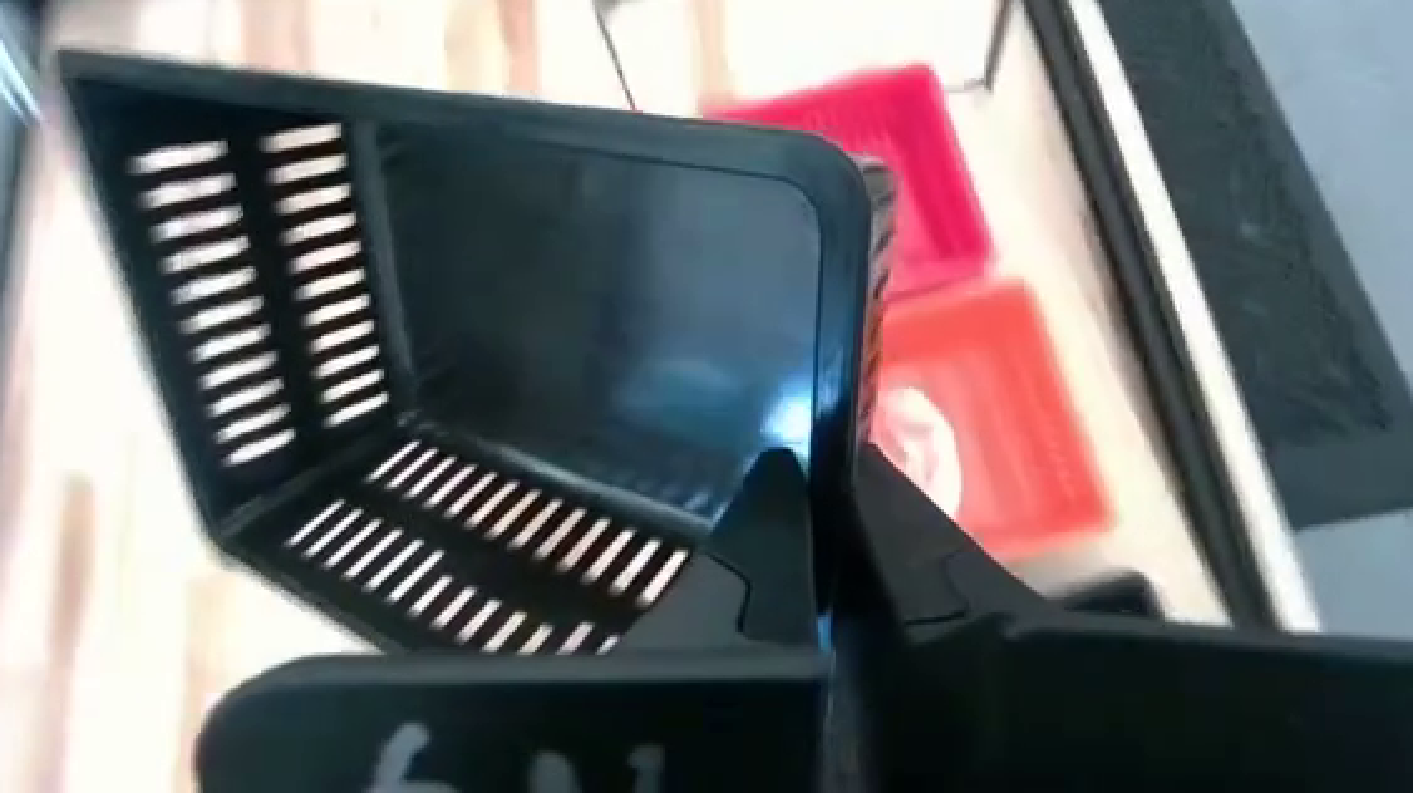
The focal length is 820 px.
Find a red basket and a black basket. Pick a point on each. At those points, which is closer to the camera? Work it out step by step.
Red basket: pixel (972, 427), depth ≈ 35.4 cm
Black basket: pixel (505, 307), depth ≈ 17.7 cm
Compare the depths: 17.7 < 35.4
Closer: black basket
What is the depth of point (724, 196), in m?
0.144
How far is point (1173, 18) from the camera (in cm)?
149.2
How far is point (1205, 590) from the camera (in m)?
0.414
